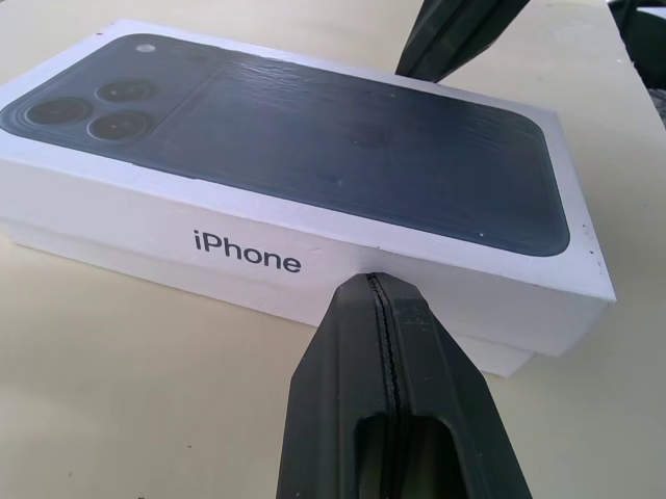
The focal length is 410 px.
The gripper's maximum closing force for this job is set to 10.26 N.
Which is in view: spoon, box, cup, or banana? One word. Box
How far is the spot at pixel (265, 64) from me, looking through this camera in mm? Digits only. 151
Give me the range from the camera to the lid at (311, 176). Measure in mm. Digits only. 107
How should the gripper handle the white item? Grip it gently by its sides and keep it level so the cardboard isn't crushed and the lid doesn't slip off.
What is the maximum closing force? 10.26 N
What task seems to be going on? The gripper seems to be grasping or lifting the lid of an iPhone box.
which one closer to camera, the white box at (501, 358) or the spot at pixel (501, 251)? spot at pixel (501, 251)
